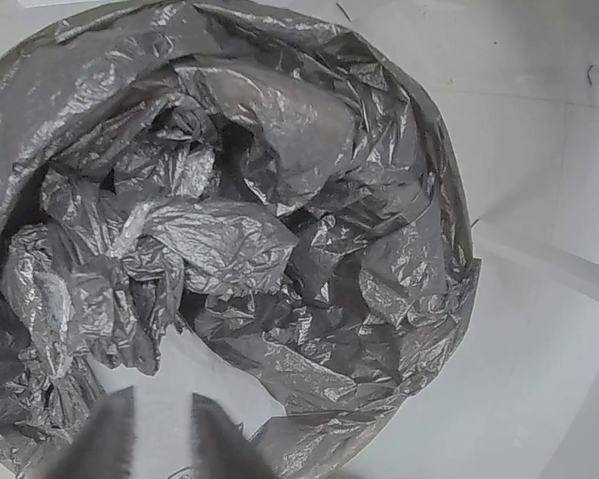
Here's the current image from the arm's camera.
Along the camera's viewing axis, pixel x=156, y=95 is 0.09 m out.
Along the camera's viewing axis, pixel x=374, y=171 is 0.13 m out.
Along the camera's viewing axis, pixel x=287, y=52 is 0.11 m out.
